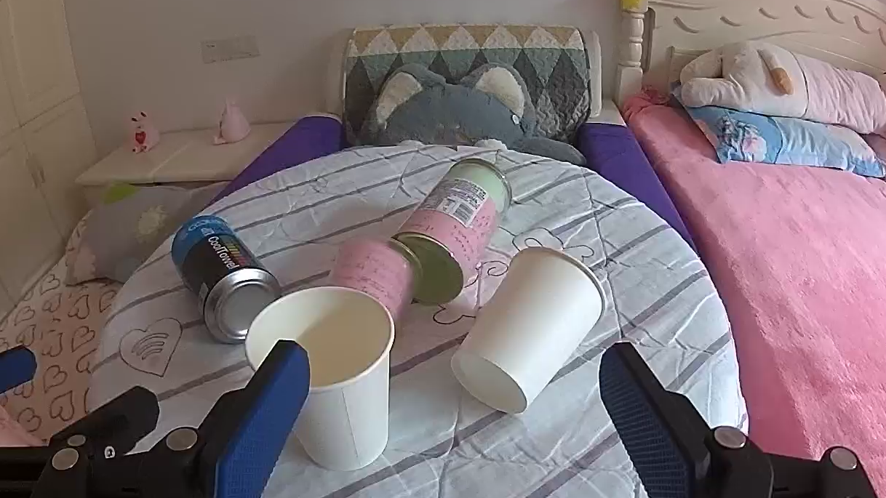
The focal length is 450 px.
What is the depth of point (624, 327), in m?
0.313
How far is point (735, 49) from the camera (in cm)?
100.5
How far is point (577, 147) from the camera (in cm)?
106.1
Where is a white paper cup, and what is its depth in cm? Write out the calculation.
Position in the image: (547, 302)
Endpoints: (483, 401), (574, 259)
Apparent size = √((574 - 483)² + (401 - 259)²) = 169 px
Physical size ≈ 10.4 cm
Distance = focal length · physical size / apparent size = 450 · 10.4 / 169 = 27.7 cm
